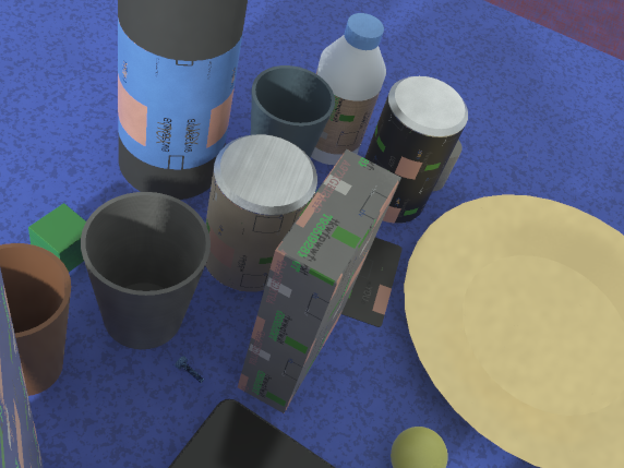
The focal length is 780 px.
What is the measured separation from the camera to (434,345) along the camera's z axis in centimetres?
60.5

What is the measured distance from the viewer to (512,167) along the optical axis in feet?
2.497

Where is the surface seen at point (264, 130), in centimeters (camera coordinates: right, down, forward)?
(-3.8, -8.3, 62.7)

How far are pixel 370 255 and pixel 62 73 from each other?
0.326m

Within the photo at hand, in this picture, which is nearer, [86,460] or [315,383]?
[86,460]

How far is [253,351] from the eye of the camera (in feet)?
1.709

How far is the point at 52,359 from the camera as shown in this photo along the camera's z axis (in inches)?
20.08

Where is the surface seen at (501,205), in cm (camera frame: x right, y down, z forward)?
(17.2, -2.6, 70.2)

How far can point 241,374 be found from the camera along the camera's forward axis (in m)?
0.552

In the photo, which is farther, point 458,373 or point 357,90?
point 357,90

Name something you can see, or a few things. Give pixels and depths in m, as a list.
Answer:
- bottle (350,86): 0.638 m
- box (314,277): 0.430 m
- cup (144,260): 0.583 m

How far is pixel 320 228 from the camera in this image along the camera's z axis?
44.4cm

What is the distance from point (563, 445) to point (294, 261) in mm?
287

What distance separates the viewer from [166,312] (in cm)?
52.4

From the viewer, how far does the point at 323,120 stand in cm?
62.0

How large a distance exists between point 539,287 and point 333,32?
1.153 feet

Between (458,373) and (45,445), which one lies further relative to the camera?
(458,373)

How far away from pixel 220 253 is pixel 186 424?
0.413 feet
